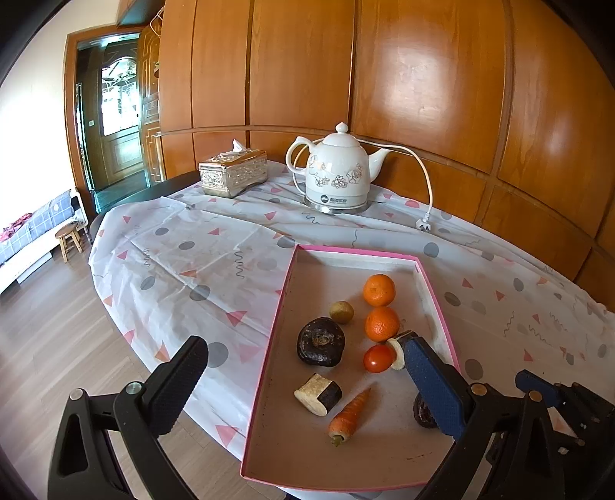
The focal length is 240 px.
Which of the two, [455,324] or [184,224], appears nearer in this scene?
[455,324]

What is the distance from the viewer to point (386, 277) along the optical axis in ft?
0.896

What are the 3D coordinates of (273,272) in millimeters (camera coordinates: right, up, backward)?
(-47, -7, -339)

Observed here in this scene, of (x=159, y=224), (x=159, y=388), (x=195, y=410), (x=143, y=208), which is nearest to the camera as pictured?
(x=159, y=388)

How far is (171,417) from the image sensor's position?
0.210 ft

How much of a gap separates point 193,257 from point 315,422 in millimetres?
310

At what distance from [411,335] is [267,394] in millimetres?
148

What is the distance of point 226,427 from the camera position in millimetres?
180

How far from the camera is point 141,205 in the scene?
1.665ft

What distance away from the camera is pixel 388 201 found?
0.546 meters

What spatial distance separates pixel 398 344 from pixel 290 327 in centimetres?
11.9

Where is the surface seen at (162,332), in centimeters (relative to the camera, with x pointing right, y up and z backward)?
(-17.8, -7.9, -24.6)

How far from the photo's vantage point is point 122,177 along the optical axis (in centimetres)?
275.7

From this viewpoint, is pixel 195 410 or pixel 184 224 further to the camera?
pixel 184 224

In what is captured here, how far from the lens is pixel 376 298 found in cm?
26.8

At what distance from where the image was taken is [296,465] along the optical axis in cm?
14.0

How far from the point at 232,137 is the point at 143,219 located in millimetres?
480
